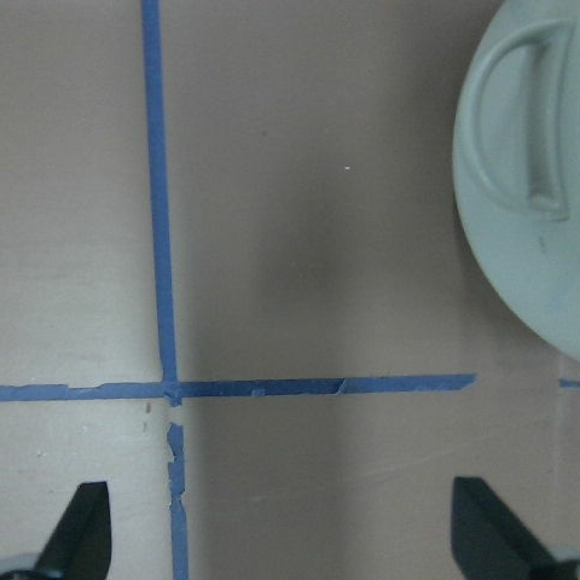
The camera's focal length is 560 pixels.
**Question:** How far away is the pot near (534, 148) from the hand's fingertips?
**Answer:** 161 mm

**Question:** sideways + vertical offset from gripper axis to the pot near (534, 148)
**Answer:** right: 102 mm, up: 106 mm

